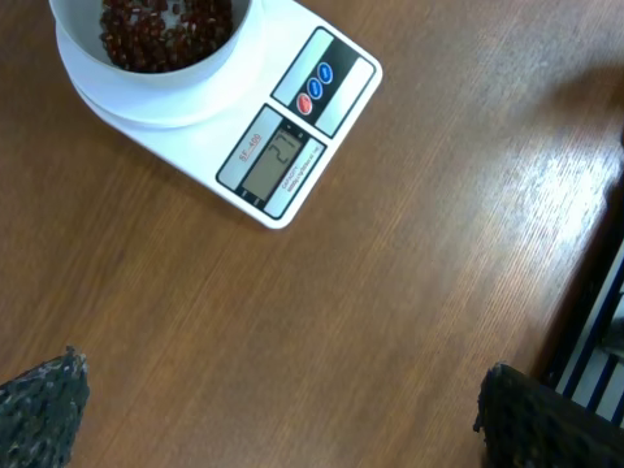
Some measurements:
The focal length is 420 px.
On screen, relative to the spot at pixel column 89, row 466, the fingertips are higher.
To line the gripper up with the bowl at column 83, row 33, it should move 0.129 metres to the left and 0.070 metres up.
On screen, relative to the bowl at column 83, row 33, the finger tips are lower.
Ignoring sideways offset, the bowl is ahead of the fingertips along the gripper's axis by 0.220 metres.
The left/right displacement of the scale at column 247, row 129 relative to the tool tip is 0.031 metres to the left.
